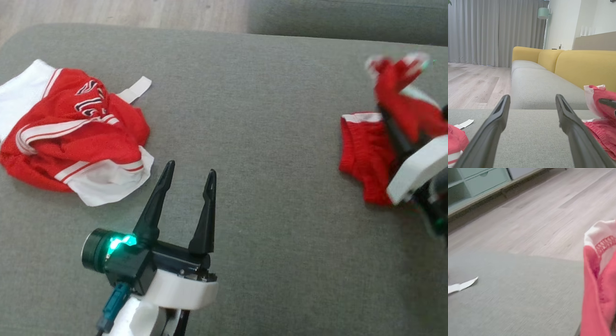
What's the camera's distance to the low sideboard at (456, 176)? -> 215 cm
What's the camera's distance to point (476, 293)? -> 39 cm
What's the camera's distance to point (530, 198)? -> 230 cm
What's the camera's distance to point (505, 291)? -> 36 cm
What's the camera's distance to point (486, 191)? -> 227 cm
What's the camera's distance to point (561, 211)? -> 173 cm
